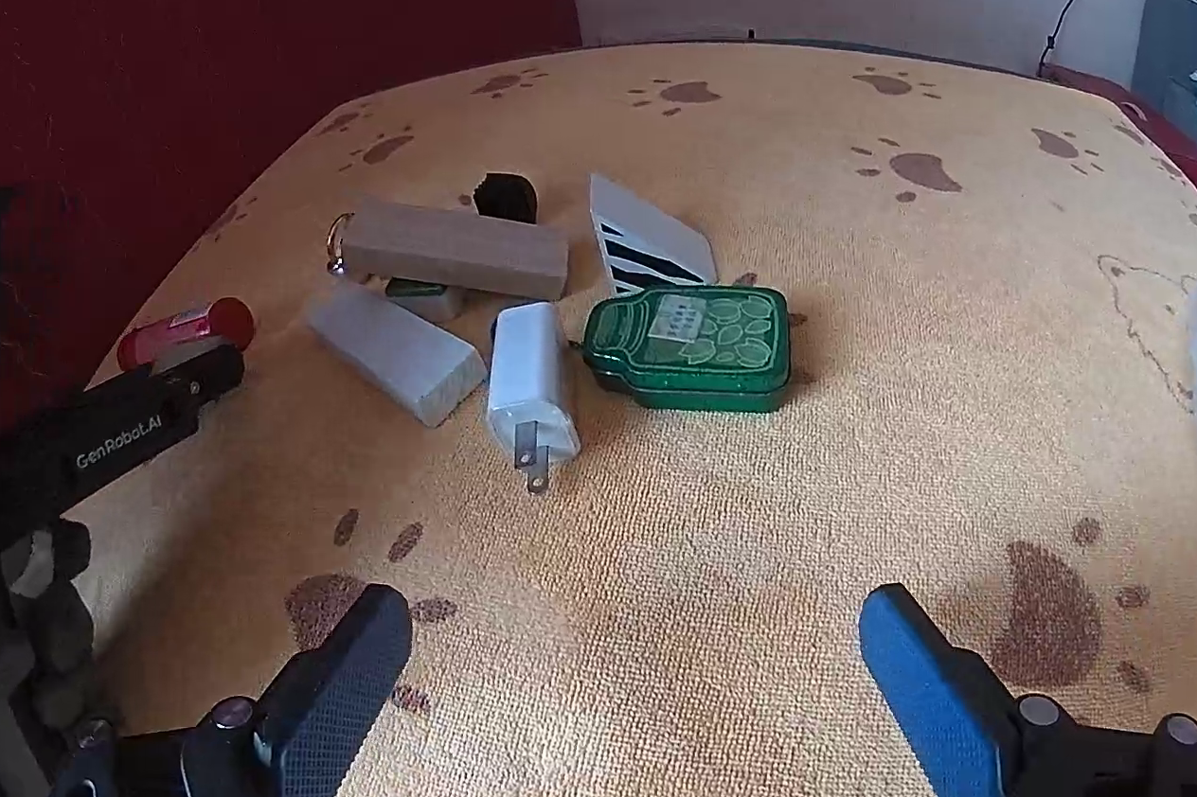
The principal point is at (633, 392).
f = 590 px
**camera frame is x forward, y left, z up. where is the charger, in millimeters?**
(165, 32, 15)

